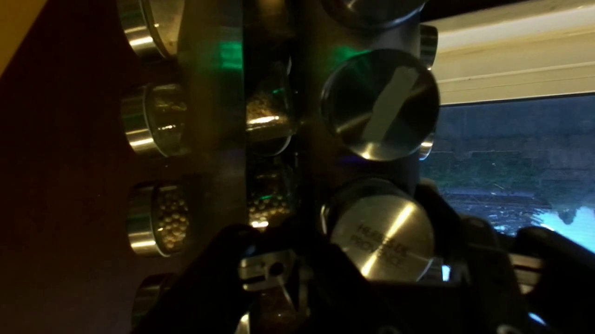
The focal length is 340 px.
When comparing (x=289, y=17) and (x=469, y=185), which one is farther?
(x=469, y=185)

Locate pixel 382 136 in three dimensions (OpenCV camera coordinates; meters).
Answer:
(0.031, -0.012, 0.129)

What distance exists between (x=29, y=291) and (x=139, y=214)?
0.15 metres

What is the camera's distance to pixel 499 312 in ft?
0.24

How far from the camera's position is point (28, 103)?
9.81 inches

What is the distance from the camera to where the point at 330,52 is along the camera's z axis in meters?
0.16

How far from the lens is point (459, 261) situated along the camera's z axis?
102 mm

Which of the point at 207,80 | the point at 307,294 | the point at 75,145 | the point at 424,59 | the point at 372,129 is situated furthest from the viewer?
the point at 75,145

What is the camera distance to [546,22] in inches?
11.58

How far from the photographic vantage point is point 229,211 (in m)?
0.17

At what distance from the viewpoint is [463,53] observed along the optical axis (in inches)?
14.05

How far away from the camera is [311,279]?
0.311 ft

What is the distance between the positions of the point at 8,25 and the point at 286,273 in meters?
0.15

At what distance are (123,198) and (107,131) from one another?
0.06 metres

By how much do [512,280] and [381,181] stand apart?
0.07 meters

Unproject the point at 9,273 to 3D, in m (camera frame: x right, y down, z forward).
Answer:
(-0.206, 0.075, 0.243)

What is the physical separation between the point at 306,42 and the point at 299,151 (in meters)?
0.06

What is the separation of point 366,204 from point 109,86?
249 mm

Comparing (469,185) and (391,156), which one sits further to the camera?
(469,185)

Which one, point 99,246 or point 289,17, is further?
point 99,246

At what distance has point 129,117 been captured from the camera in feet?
0.58

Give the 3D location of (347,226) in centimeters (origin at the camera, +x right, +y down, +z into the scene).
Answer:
(1.8, 2.3, 13.5)

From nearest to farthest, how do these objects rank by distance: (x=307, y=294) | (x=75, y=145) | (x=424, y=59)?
(x=307, y=294)
(x=424, y=59)
(x=75, y=145)
